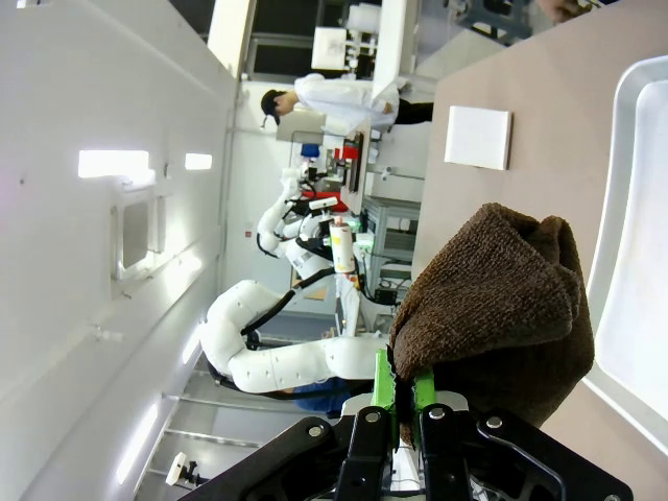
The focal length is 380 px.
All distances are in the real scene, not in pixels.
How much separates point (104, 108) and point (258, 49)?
149.28 inches

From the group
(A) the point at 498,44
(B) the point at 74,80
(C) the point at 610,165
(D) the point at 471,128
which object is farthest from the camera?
(A) the point at 498,44

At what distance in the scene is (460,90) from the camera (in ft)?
2.640

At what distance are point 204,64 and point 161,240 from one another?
210.1cm

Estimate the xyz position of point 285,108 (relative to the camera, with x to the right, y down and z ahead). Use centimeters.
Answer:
(-27.3, -98.0, 228.4)

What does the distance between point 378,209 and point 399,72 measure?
0.961 meters

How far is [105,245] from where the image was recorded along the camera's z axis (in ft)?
7.671

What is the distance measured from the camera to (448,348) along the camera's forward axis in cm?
11.4

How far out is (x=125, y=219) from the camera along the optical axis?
2.594 m

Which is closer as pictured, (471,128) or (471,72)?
(471,128)

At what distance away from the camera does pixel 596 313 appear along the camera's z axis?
353 mm

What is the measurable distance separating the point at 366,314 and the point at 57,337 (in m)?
1.964

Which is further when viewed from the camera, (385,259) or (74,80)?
(385,259)

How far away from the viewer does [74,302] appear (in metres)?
1.973

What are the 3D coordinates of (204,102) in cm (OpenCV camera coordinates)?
(-142.9, -183.3, 397.4)

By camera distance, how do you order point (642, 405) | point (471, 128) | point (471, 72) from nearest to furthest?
point (642, 405)
point (471, 128)
point (471, 72)

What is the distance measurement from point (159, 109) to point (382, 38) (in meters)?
2.068

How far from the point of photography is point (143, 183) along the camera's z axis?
9.261ft

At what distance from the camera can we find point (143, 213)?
2.884 metres

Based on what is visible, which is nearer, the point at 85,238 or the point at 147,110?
the point at 85,238

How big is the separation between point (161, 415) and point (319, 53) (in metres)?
4.467

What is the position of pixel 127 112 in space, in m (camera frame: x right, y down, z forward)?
(-1.468, -1.098, 2.381)

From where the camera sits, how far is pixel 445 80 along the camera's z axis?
90.6cm
